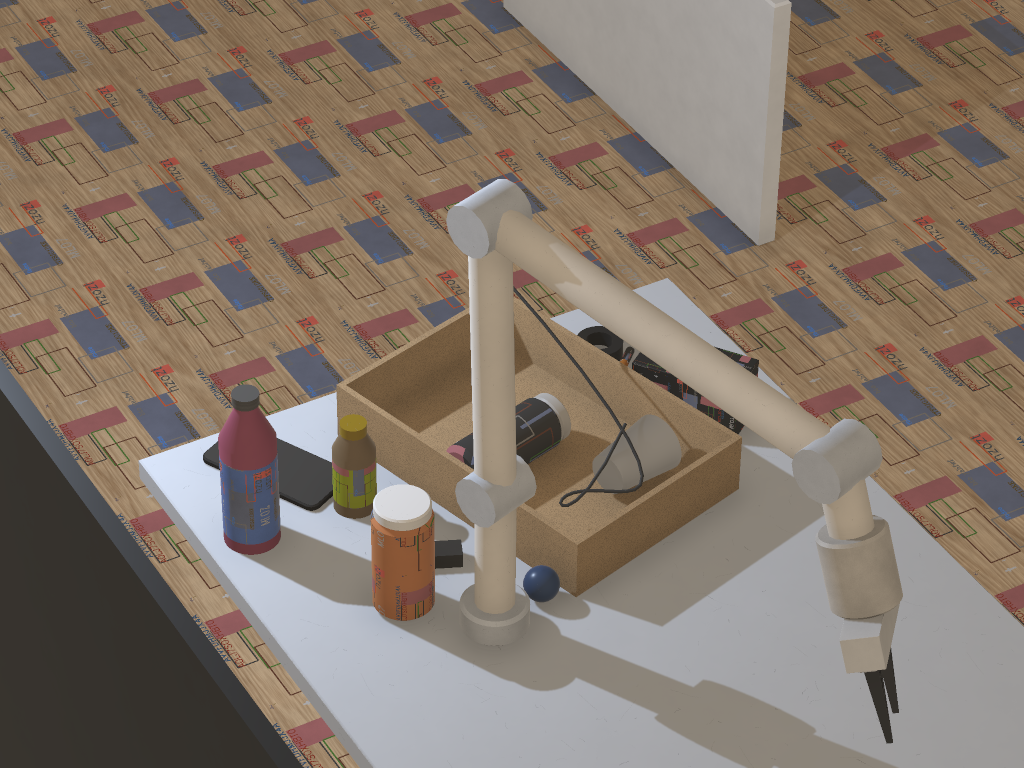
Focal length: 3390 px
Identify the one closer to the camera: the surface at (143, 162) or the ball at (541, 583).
ball at (541, 583)

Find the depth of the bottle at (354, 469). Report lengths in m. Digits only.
3.71

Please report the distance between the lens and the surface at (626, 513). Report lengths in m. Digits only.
3.65

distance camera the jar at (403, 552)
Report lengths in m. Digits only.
3.55

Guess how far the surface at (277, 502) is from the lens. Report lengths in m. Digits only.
3.68

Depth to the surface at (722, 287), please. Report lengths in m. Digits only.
5.42

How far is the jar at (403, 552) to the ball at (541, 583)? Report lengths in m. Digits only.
0.16

